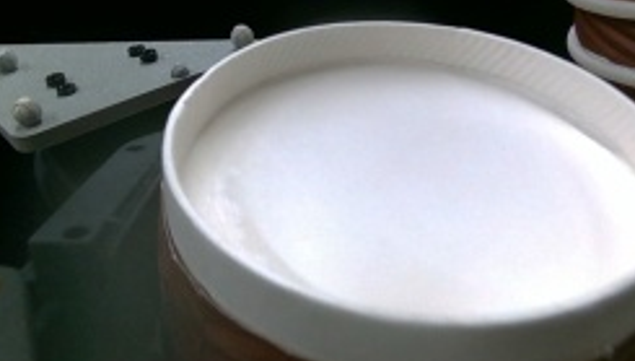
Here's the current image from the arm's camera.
The range from the camera to the spot at [405, 45] is 106 millimeters.
Between the spot at [597, 144] and the spot at [581, 6], the nearer to the camera turns out to be the spot at [597, 144].
Depth comparison of the spot at [418, 188] and the spot at [346, 76]: the farther is the spot at [346, 76].
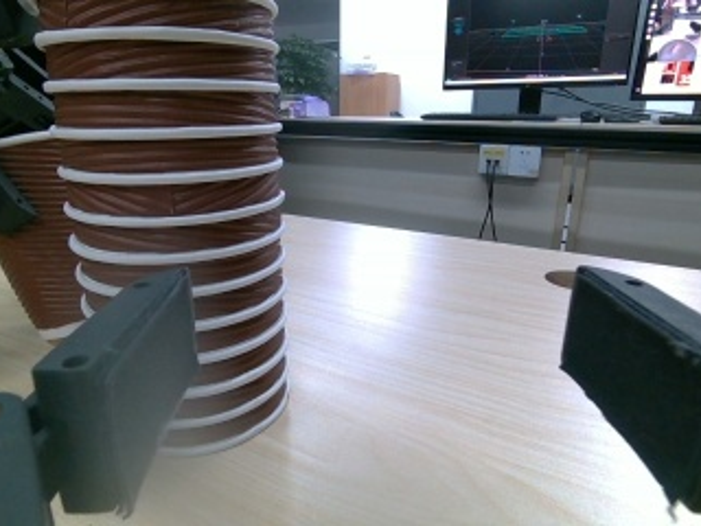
The range from the camera to the spot at [434, 25] is 4073 millimeters.
Between the spot at [691, 64] and the spot at [537, 93], the nearer to the camera turns out to be the spot at [691, 64].
Depth comparison of the spot at [104, 397] and the spot at [213, 294]: the farther is the spot at [213, 294].
